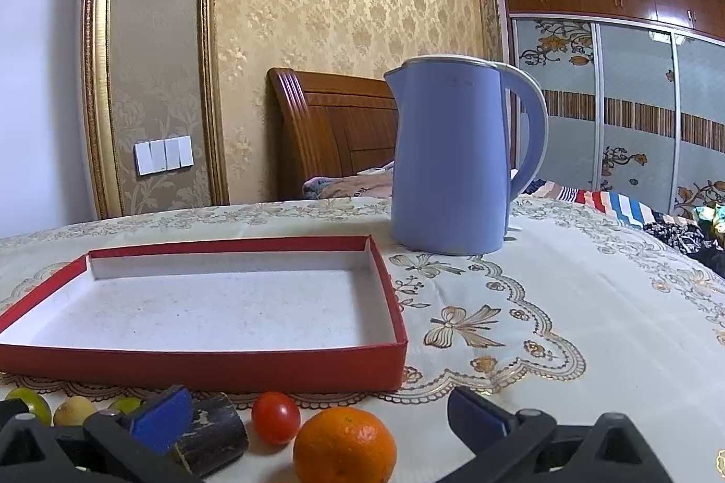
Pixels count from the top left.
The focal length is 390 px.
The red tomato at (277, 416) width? 2.4 centimetres
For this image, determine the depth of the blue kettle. 40.3 centimetres
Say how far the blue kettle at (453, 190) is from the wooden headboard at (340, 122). 108.2 centimetres
